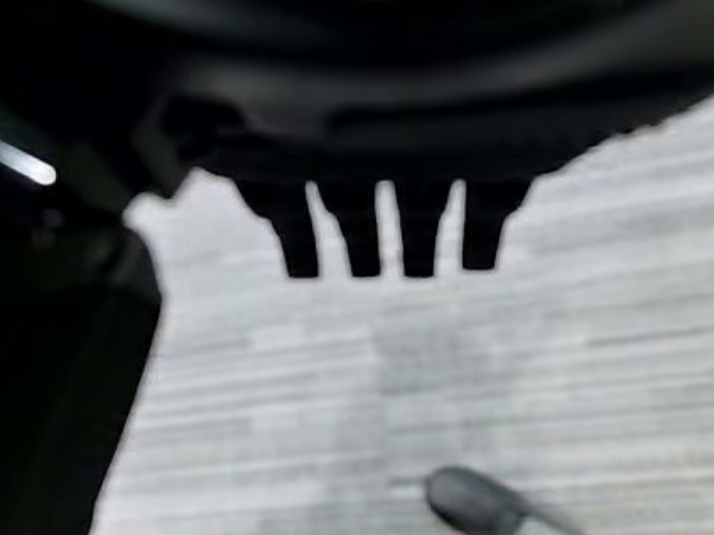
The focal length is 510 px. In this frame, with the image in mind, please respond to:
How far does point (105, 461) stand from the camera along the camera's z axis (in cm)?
8.6

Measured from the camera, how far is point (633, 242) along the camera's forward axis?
0.589 metres

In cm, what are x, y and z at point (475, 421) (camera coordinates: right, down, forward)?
(14.3, 18.6, 59.4)

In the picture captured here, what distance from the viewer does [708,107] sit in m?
0.607

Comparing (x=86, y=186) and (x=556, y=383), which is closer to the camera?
(x=86, y=186)

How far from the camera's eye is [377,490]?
61.4 cm

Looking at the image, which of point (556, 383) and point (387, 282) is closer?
point (556, 383)

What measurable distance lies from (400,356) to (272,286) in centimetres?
22.5

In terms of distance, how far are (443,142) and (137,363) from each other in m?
0.062

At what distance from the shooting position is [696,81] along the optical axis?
60 millimetres

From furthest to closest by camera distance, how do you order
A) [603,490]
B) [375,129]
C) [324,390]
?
[324,390] → [603,490] → [375,129]

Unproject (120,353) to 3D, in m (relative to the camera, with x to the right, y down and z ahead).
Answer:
(-0.037, 0.014, 0.085)

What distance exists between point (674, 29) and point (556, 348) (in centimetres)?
58.1

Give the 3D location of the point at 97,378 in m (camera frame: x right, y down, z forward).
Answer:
(-0.040, 0.017, 0.081)

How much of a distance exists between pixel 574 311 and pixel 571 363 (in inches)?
2.50

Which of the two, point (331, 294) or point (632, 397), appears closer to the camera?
point (632, 397)

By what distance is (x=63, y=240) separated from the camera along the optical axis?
7.4 cm

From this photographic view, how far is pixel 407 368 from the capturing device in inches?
25.24

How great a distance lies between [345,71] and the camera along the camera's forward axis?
56mm

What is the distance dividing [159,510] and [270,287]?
348mm

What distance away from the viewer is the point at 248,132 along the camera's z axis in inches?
2.87

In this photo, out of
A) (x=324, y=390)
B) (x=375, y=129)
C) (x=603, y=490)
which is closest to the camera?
(x=375, y=129)

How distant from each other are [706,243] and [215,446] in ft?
2.245
